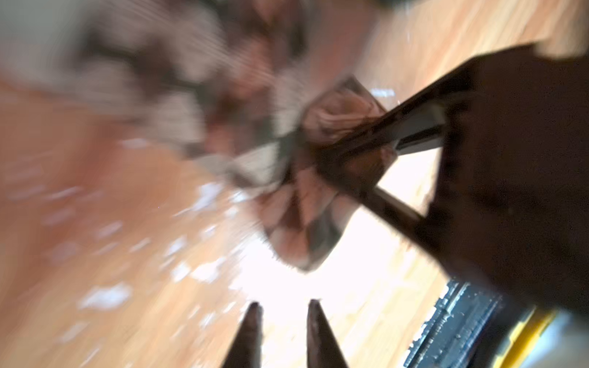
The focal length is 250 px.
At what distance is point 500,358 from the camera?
23.9 cm

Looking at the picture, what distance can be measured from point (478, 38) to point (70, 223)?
0.28 metres

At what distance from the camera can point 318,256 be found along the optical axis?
138 mm

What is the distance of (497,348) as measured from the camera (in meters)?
0.24

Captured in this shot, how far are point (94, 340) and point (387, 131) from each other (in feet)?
0.62

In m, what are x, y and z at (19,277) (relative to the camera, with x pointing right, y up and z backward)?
(-0.142, -0.045, -0.121)

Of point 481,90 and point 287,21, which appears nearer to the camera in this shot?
point 481,90

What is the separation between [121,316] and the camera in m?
0.14

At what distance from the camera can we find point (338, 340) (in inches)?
7.78

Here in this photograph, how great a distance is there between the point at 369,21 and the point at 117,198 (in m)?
0.18

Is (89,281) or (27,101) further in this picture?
(89,281)

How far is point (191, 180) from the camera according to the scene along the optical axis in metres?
0.14

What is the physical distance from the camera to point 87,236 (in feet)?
0.42

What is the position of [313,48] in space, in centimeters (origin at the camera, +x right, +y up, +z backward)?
(1.1, 7.7, -14.6)

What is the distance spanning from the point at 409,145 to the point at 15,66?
0.19 m

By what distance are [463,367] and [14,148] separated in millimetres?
373

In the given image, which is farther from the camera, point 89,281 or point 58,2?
point 89,281

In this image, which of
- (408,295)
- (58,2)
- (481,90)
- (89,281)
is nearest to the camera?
(481,90)

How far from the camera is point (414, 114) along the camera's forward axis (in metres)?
0.10

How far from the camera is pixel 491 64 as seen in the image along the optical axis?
0.237 ft

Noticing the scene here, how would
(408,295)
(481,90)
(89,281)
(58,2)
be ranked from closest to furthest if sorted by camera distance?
(481,90) → (58,2) → (89,281) → (408,295)

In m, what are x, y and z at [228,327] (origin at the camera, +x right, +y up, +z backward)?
(-0.044, -0.088, -0.163)

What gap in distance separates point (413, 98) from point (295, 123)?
0.236 ft
